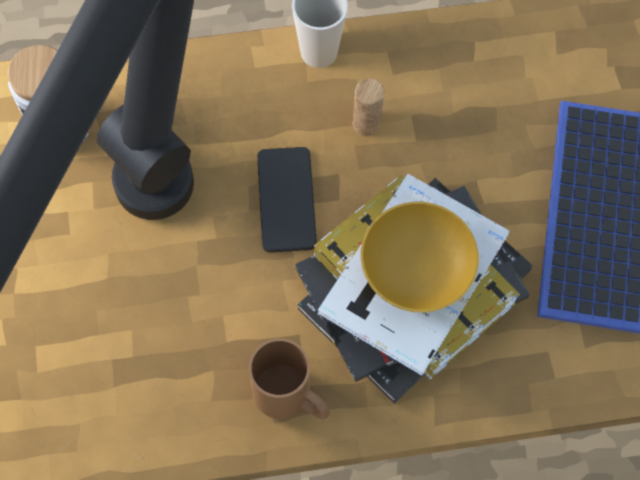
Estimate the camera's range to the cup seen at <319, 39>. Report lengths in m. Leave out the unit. 1.51
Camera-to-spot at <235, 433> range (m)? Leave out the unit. 1.40
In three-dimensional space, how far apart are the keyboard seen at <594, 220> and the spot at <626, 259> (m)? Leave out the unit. 0.06
